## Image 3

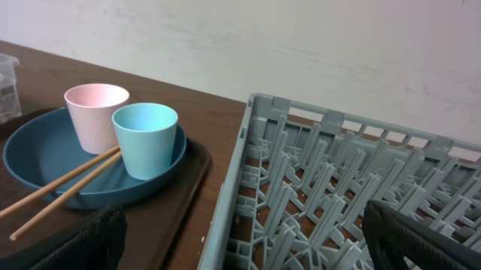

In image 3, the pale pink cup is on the left.
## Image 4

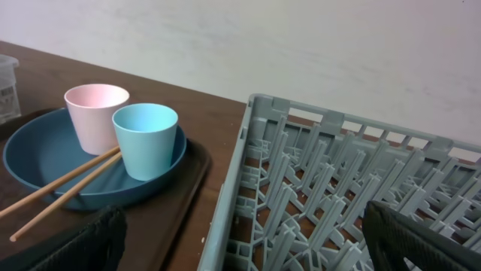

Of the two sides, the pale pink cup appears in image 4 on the left.
